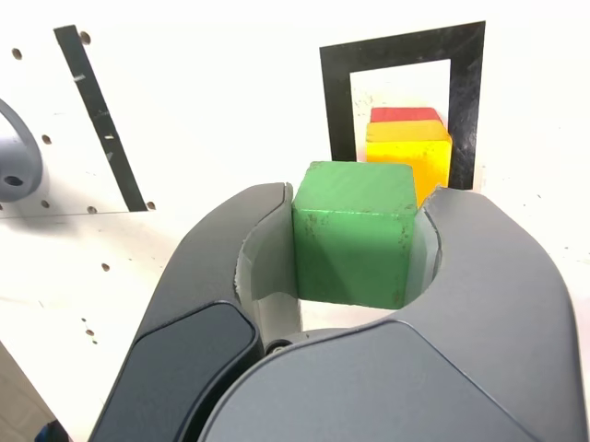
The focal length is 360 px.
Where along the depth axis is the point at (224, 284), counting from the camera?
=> About 7.9 centimetres.
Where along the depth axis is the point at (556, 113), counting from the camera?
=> About 22.0 centimetres.
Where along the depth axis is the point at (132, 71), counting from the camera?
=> About 26.3 centimetres.
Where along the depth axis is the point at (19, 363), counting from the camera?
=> About 50.2 centimetres.
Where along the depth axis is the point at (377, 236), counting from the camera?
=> About 10.9 centimetres.
